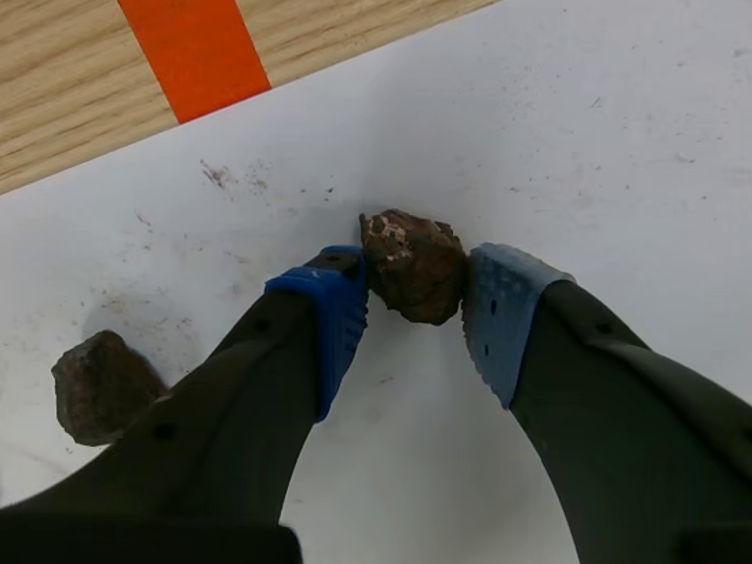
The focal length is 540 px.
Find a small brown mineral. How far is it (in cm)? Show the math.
Pixel: (412, 265)
Edges: (367, 266), (467, 266)
Size in the image = 467 - 367 = 100 px
Physical size: about 2.4 cm
Distance from the camera = focal length * physical size / size in the image = 540 * 2.4 / 100 = 13.0 cm
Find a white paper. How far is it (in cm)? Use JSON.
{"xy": [641, 112], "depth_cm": 10.7}
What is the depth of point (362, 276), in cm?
12.9
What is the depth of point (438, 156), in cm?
11.1
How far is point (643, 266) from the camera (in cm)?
12.3
